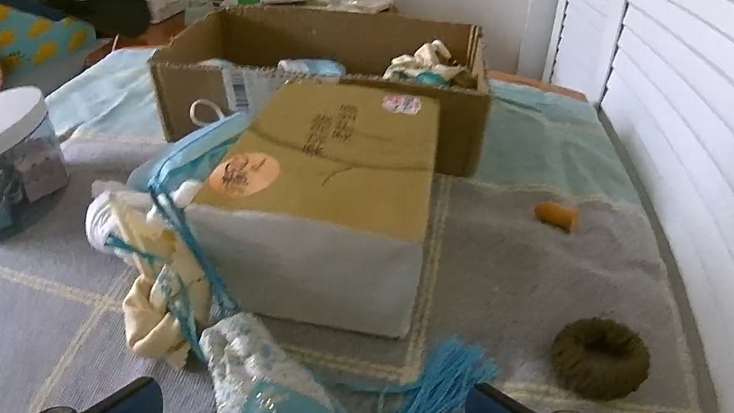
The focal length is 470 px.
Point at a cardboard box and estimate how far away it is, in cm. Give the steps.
Location: (312, 216)
Edge pixels: (206, 183), (428, 220)
Apparent size = sqrt((428 - 206)**2 + (220 - 183)**2) = 225 px
Real size ~ 9.1 cm
Depth = focal length * real size / apparent size = 470 * 9.1 / 225 = 19.0 cm
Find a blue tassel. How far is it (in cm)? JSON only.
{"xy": [456, 365], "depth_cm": 19.0}
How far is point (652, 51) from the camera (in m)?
0.297
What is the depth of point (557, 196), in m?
0.276
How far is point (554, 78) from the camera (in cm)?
77.8
